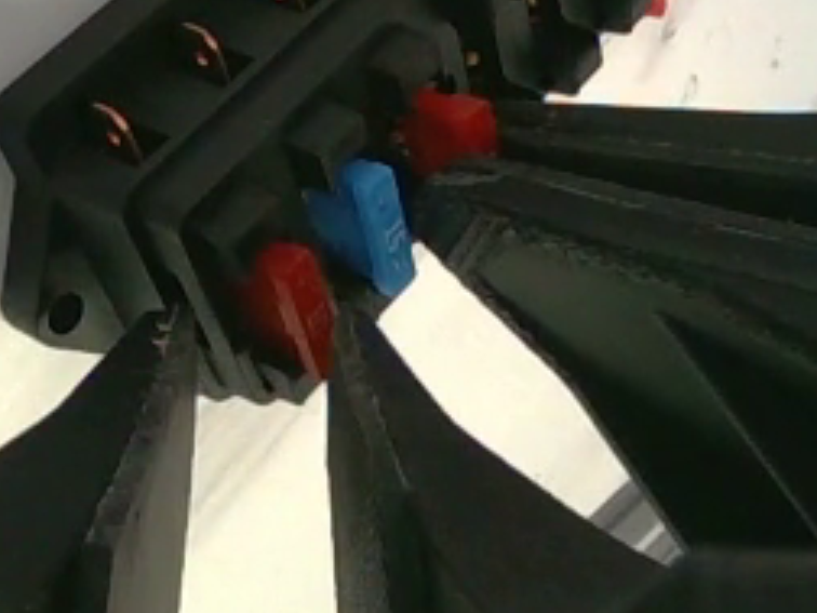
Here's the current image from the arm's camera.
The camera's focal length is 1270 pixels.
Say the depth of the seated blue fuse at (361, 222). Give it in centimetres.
The seated blue fuse at (361, 222) sits about 14.9cm away.
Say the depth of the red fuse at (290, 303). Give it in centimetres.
The red fuse at (290, 303) sits about 14.3cm away.
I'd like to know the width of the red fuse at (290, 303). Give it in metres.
About 0.010m across.
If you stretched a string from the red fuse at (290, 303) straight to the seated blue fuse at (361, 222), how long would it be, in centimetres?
1.4cm
